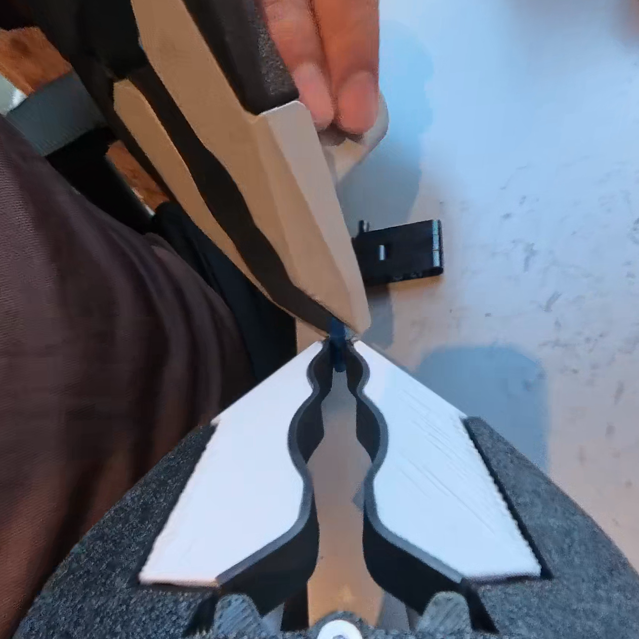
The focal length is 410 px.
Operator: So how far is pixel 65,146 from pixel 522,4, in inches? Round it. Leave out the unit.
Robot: 14
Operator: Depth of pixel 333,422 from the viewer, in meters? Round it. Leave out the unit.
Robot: 0.17
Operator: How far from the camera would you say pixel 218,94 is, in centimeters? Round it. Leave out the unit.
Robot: 10
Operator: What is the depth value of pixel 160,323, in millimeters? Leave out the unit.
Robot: 249
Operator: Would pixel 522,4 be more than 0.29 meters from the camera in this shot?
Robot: No.
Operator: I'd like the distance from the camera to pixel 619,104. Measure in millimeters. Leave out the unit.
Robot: 179
